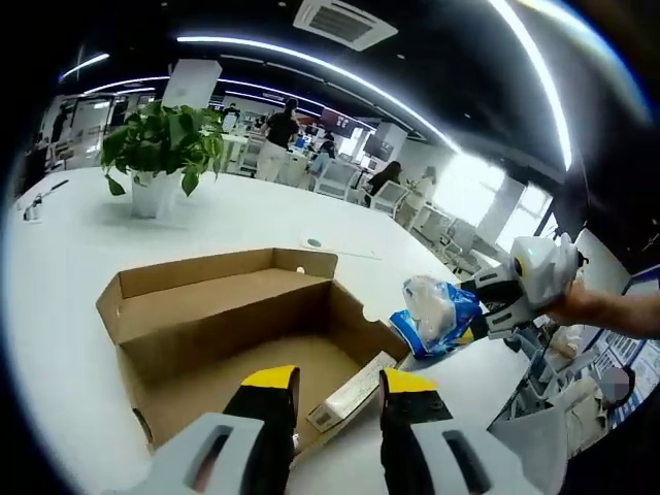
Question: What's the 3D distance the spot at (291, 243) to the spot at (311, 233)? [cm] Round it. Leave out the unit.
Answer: 12

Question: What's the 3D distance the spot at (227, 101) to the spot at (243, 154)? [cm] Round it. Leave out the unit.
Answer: 387

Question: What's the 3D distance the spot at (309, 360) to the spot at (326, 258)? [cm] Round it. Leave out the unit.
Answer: 16

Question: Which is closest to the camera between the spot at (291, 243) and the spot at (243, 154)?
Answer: spot at (291, 243)

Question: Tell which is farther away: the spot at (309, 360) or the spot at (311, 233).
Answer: spot at (311, 233)

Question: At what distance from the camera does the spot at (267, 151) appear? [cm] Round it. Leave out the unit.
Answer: 232

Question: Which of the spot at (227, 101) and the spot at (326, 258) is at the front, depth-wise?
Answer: spot at (326, 258)

